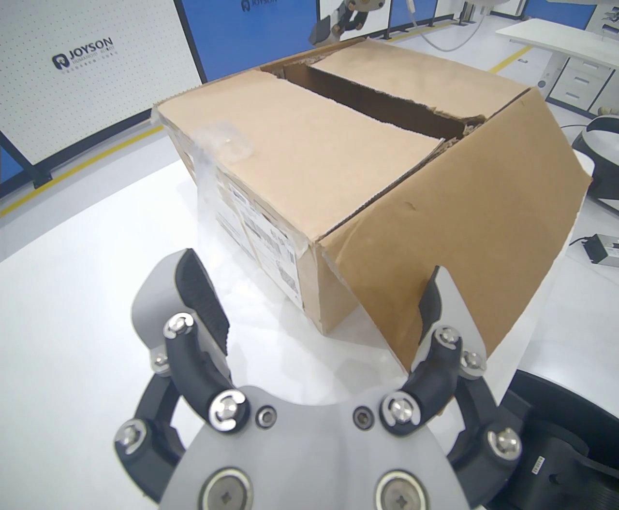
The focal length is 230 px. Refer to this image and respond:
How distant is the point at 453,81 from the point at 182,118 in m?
0.262

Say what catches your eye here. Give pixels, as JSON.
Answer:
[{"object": "printed label", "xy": [266, 242]}]

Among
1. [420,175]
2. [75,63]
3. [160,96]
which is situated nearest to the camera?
[420,175]

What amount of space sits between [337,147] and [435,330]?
128 mm

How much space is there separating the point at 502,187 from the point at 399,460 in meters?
0.186

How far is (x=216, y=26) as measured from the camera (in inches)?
69.82

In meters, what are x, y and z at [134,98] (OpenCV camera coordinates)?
(-1.423, -1.222, 1.699)

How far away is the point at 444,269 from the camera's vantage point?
4.44 inches

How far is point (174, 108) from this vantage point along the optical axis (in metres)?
0.208

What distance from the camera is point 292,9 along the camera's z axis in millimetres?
2078

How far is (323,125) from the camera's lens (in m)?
0.172

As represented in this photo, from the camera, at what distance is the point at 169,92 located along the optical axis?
1833mm

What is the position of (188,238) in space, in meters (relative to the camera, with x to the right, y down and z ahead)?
(-0.186, -0.024, 0.330)

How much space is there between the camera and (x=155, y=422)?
0.220 feet

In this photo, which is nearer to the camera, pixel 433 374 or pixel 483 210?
pixel 433 374

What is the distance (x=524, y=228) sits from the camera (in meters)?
0.166

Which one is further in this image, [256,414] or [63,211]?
[63,211]

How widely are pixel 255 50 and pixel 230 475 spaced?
2.909 metres
